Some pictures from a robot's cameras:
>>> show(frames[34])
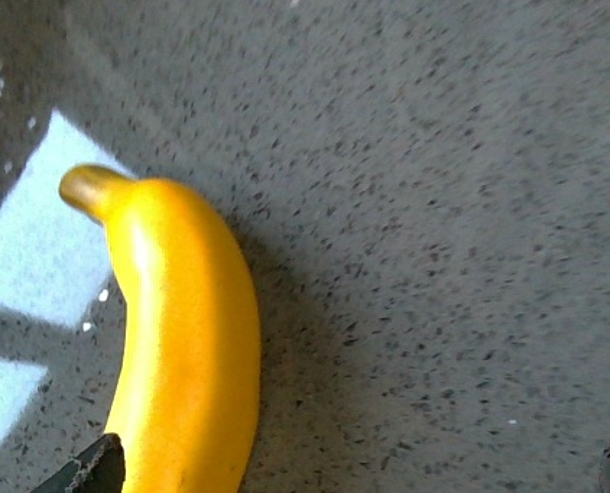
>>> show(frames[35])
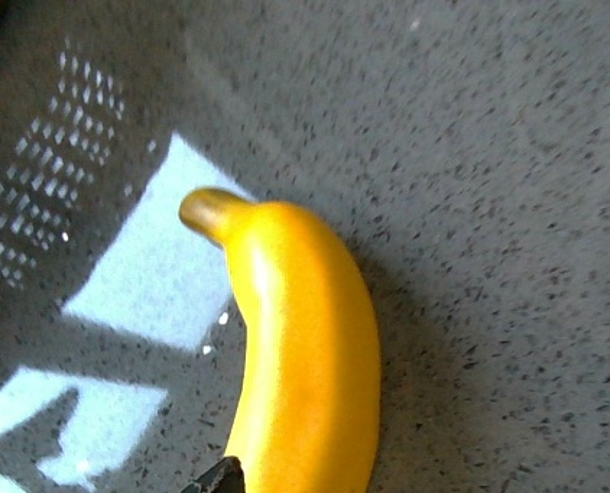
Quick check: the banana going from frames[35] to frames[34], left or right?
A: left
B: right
A
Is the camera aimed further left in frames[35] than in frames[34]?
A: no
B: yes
B
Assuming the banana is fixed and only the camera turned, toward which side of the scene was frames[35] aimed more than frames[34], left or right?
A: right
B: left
B
